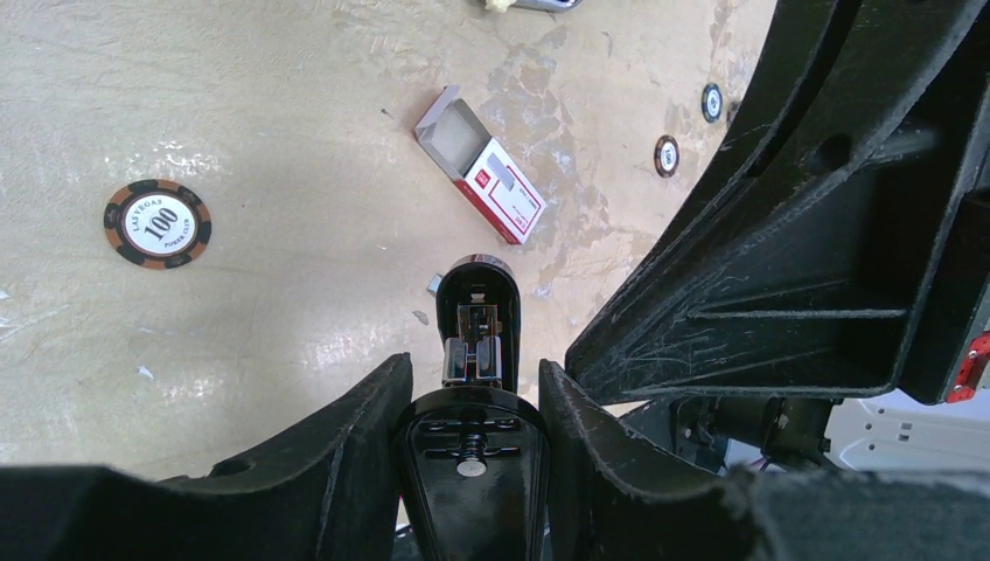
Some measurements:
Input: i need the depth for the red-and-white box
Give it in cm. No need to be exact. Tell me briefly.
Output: Approximately 32 cm.
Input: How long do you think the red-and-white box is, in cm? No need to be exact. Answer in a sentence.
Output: It comes to about 11 cm.
